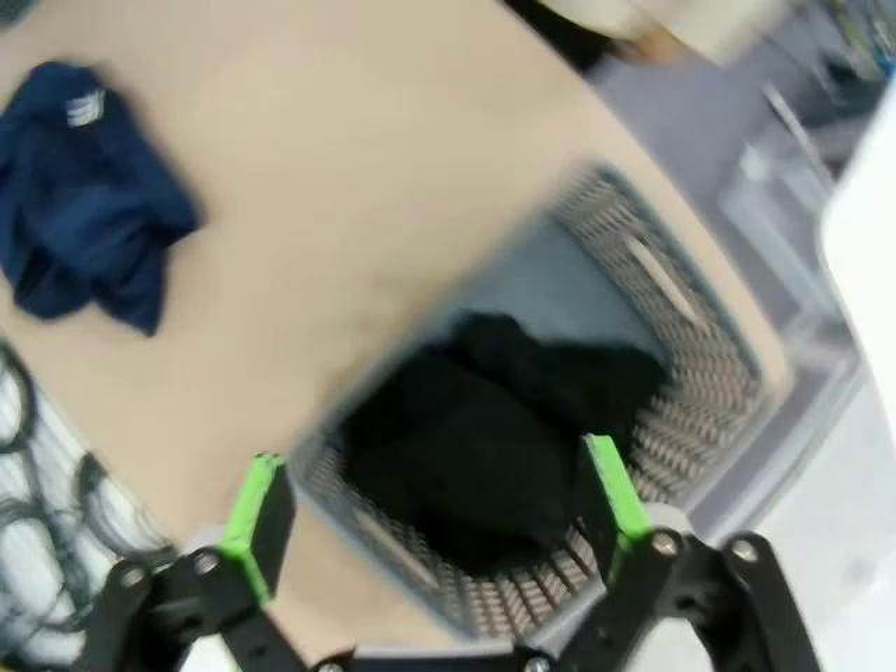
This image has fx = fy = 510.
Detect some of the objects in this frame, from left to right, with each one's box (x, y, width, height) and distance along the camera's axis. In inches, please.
navy blue cloth: [0, 62, 199, 273]; 12.3 in
black cable: [0, 340, 92, 329]; 20.2 in
black cable: [73, 454, 105, 113]; 20.7 in
gray plastic basket: [291, 168, 471, 470]; 17.5 in
black cloth: [342, 315, 323, 260]; 12.7 in
black cloth: [504, 0, 108, 74]; 26.6 in

